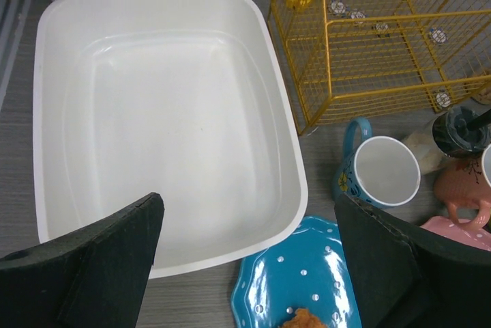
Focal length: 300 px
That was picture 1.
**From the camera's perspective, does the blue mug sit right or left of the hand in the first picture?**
right

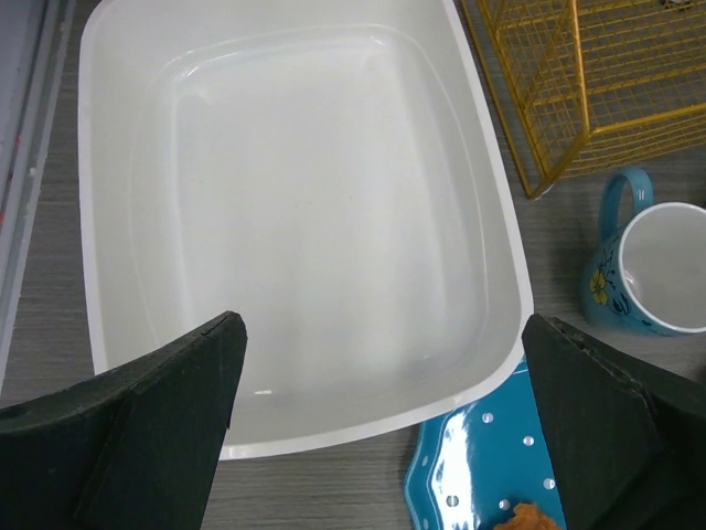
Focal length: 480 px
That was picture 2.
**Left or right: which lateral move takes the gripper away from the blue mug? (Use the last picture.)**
left

